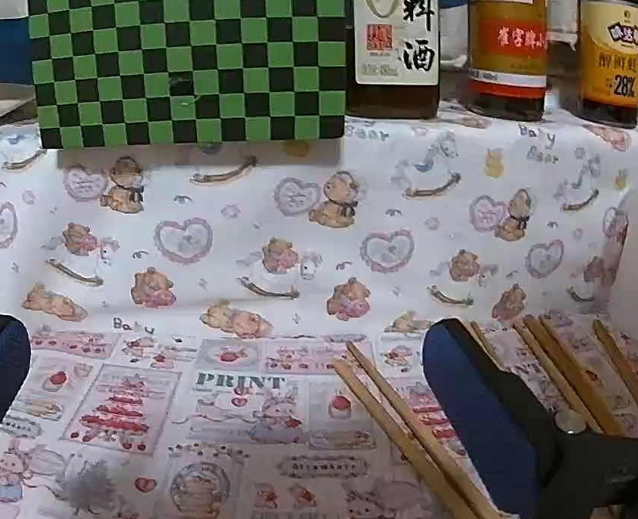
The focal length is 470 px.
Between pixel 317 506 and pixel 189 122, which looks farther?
pixel 189 122

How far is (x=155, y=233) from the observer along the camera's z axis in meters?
0.279

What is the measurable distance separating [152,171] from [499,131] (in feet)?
0.742

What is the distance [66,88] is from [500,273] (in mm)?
316

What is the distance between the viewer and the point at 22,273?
0.899 ft

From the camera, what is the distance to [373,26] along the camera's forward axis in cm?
27.1

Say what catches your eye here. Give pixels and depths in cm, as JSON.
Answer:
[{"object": "green checkered box", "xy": [189, 29], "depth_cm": 20.9}, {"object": "chopsticks", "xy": [422, 464], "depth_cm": 22.4}]

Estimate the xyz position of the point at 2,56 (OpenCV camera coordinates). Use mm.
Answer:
(-227, -144, 255)

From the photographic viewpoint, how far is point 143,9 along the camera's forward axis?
0.199 m

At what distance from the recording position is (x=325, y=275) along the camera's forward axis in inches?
12.26

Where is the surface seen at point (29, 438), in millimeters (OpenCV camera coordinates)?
(-152, 107, 208)

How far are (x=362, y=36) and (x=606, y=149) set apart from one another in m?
0.206

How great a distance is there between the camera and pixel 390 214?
0.979 feet

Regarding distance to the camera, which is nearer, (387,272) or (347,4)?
(347,4)

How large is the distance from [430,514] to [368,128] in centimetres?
21.8

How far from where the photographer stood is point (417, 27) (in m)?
0.274

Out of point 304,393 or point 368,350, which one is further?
point 368,350

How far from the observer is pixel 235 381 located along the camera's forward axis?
0.920 ft
